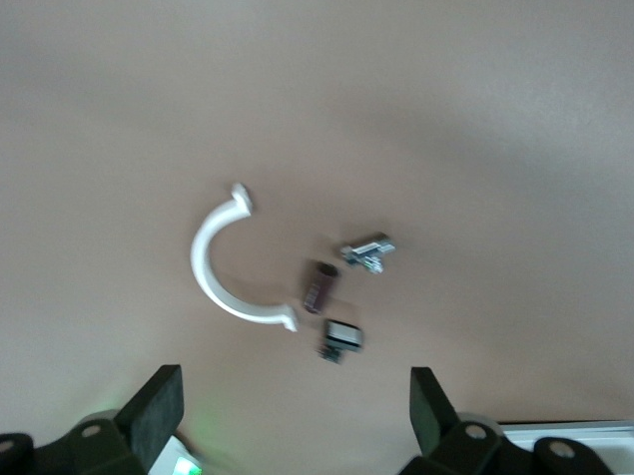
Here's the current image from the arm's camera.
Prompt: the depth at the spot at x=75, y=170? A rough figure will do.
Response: 432 mm

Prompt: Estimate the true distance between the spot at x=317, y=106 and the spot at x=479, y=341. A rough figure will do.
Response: 393 mm

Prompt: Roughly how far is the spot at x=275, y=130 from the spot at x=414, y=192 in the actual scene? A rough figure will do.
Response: 170 mm

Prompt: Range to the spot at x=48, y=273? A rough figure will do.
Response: 495 mm

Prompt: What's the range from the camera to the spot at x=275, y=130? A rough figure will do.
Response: 410 mm

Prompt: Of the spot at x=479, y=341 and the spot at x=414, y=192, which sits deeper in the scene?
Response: the spot at x=479, y=341

